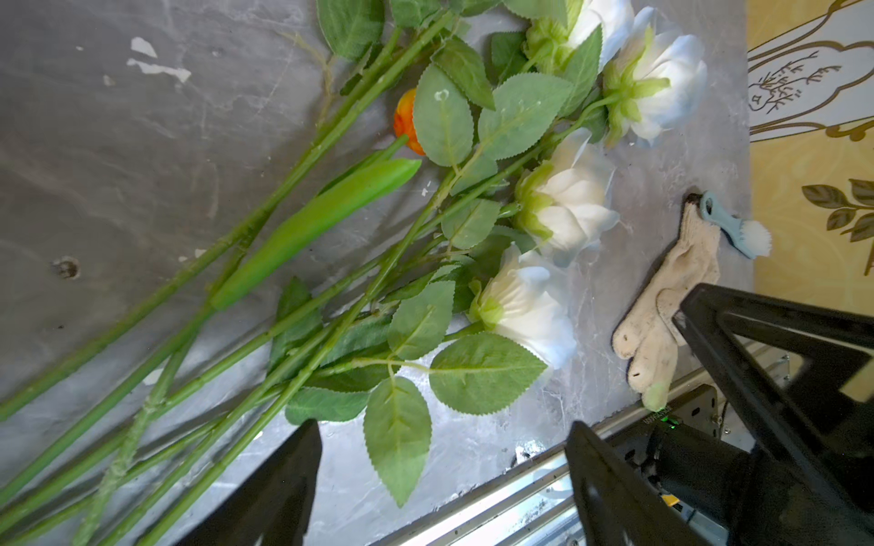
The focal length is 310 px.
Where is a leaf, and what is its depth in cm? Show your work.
Position in the image: (397, 435)
Opposite edges: (365, 441), (430, 441)
Apparent size = 430 - 365 = 65 px
Real size ≈ 3.2 cm
Depth = focal length × real size / apparent size = 310 × 3.2 / 65 = 15.3 cm
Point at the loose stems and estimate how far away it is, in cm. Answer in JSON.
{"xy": [226, 239], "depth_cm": 15.0}
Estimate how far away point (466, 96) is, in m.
0.172
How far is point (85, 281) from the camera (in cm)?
14.0
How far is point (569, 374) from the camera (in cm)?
26.7
